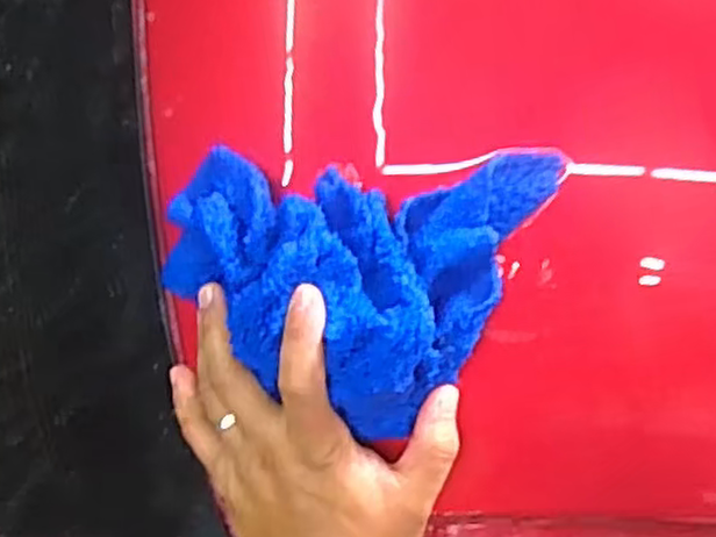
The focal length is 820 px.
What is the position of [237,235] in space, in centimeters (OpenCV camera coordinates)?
(-6.4, -1.8, 43.4)

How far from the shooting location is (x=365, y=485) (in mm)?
411

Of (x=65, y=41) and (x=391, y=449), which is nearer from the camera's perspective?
(x=391, y=449)

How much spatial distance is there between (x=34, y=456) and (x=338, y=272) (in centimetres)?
27.9

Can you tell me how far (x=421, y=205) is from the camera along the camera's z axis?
0.43m

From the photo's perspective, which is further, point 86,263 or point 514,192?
point 86,263

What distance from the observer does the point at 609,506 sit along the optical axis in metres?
0.58

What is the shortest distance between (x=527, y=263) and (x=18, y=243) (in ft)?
1.99

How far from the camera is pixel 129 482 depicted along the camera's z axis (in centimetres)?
52.3

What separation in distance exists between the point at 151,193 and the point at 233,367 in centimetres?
12.8

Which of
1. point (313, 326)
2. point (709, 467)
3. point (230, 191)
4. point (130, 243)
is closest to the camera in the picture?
point (313, 326)

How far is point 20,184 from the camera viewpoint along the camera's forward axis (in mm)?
533

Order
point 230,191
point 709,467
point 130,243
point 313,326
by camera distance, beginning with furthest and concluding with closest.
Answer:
point 709,467
point 130,243
point 230,191
point 313,326

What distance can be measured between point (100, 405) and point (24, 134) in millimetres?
182

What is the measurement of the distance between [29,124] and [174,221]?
0.472ft

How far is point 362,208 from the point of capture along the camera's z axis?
1.385 feet

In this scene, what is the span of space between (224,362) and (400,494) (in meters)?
0.11

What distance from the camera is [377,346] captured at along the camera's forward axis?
0.38 m

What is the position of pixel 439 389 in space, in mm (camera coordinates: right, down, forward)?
(42, 62, 419)

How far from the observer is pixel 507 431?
0.63 meters

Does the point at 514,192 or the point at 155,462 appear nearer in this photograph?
the point at 514,192

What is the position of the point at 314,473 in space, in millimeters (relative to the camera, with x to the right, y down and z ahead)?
(-22, 104, 415)

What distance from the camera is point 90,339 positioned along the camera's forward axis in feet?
1.68
